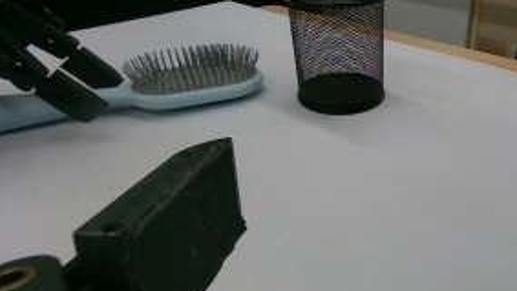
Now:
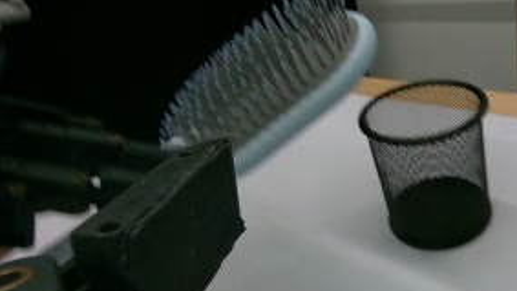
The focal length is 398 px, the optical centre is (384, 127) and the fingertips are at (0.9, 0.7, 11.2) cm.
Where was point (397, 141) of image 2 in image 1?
[310, 6]
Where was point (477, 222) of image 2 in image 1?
[369, 99]
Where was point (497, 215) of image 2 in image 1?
[388, 100]
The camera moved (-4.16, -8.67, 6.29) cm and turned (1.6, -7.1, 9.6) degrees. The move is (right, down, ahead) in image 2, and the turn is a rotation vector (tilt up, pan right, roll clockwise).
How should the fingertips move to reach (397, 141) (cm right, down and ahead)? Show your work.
In image 1: (310, 6)
Lens distortion: small
Without the rotation = (310, 6) rotated by (-1.6, 7.1, -9.6) degrees = (343, 30)
Disparity in y = 30 − 141 = -111 px
Pixels from centre = 30 − 127 = -97 px
Depth = (focal length × move down − pixels from centre × move ahead) ÷ disparity = (398 × (-8.67) − (-97) × 6.29) ÷ (-111) = (-3450.66 − (-610.13)) ÷ (-111) = -2840.53 ÷ (-111) = 25.6 cm
Right of the camera = (x − centre x) × depth ÷ focal length = (397 − 384) × 25.6 ÷ 398 = 0.8 cm
Down from the camera = (y − centre y) × depth ÷ focal length = (141 − 127) × 25.6 ÷ 398 = 0.9 cm
Offset = (right, down, depth) − fingertips = (0.8, 0.9, 25.6) − (0.9, 0.7, 11.2) = (-0.1, 0.2, 14.4) cm
Between the fingers? no
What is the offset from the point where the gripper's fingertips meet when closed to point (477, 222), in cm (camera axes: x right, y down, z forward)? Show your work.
In image 1: (369, 99)
Lens distortion: small
Without the rotation = (369, 99) rotated by (-1.6, 7.1, -9.6) degrees = (415, 109)
Disparity in y = 109 − 222 = -113 px
Pixels from centre = 109 − 127 = -18 px
Depth = (focal length × move down − pixels from centre × move ahead) ÷ disparity = (398 × (-8.67) − (-18) × 6.29) ÷ (-113) = (-3450.66 − (-113.22)) ÷ (-113) = -3337.44 ÷ (-113) = 29.5 cm
Right of the camera = (x − centre x) × depth ÷ focal length = (477 − 384) × 29.5 ÷ 398 = 6.9 cm
Down from the camera = (y − centre y) × depth ÷ focal length = (222 − 127) × 29.5 ÷ 398 = 7.0 cm
Offset = (right, down, depth) − fingertips = (6.9, 7.0, 29.5) − (0.9, 0.7, 11.2) = (6.0, 6.3, 18.3) cm
Between the fingers? no
